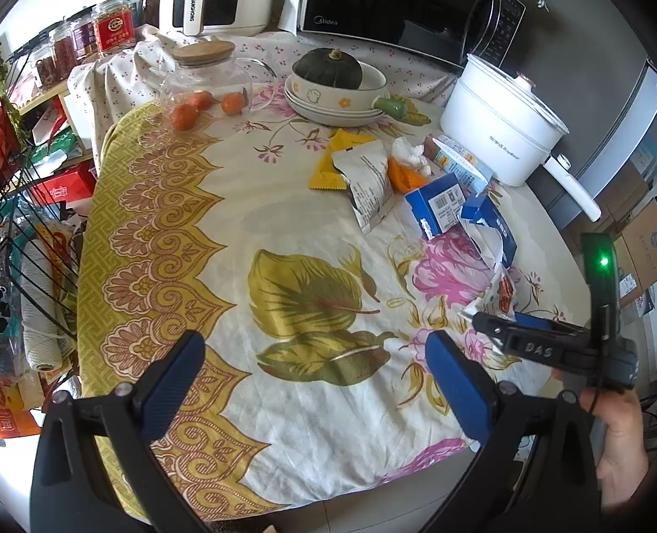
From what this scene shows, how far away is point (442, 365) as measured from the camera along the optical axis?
9.3 centimetres

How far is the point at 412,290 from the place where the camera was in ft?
0.835

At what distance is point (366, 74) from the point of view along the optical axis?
34.3 centimetres

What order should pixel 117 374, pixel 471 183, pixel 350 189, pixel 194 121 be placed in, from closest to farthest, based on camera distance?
pixel 117 374 < pixel 350 189 < pixel 194 121 < pixel 471 183

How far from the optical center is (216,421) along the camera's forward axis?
0.163 m

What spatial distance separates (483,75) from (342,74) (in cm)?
22.9

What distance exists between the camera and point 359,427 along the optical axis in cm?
18.4

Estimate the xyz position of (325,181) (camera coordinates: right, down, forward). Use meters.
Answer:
(-0.002, -0.096, 0.286)

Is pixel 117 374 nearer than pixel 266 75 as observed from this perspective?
Yes

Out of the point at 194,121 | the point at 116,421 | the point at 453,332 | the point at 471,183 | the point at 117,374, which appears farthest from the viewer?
the point at 471,183

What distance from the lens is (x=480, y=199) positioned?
0.287m

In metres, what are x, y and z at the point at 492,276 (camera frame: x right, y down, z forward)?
(0.204, 0.013, 0.281)

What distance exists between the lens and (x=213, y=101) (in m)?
0.322

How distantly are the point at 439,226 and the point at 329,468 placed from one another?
0.836 ft

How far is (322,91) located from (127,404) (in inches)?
14.69

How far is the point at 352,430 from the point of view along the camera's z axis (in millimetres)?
181

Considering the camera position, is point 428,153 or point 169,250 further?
point 428,153

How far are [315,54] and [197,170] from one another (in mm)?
237

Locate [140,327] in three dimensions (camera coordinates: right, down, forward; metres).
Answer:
(-0.160, 0.054, 0.179)

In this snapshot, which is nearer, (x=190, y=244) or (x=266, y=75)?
(x=190, y=244)

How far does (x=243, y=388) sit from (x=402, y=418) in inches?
5.28

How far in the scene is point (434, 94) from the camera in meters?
0.479

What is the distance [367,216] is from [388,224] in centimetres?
3.3
